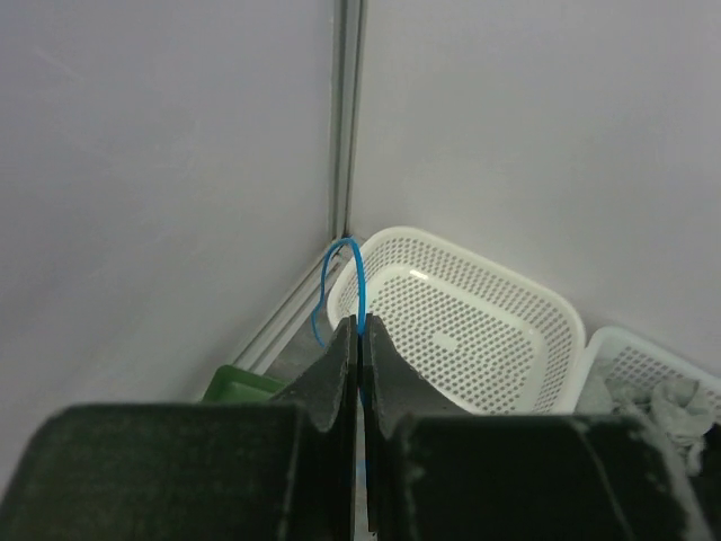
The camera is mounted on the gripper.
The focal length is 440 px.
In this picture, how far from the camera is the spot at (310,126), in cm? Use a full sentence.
The spot at (310,126) sits 59.7 cm from the camera.
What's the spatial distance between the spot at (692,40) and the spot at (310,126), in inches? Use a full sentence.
The spot at (310,126) lies at a distance from the spot at (692,40) of about 16.6 in.
